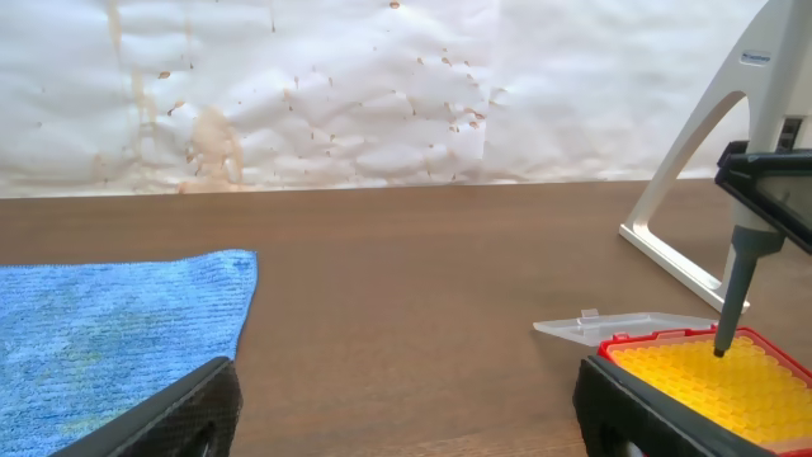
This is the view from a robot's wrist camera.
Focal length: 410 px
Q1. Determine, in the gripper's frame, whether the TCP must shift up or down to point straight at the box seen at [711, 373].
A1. down

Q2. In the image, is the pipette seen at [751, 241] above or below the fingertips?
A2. above

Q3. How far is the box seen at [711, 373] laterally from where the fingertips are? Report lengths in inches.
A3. right by 7.5 in

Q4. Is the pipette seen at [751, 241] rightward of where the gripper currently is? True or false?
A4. true

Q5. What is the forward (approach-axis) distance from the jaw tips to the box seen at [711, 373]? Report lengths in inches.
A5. 5.2 in

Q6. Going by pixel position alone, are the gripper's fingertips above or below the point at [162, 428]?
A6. above

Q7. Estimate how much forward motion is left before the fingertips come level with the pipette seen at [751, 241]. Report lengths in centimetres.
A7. 11.4 cm

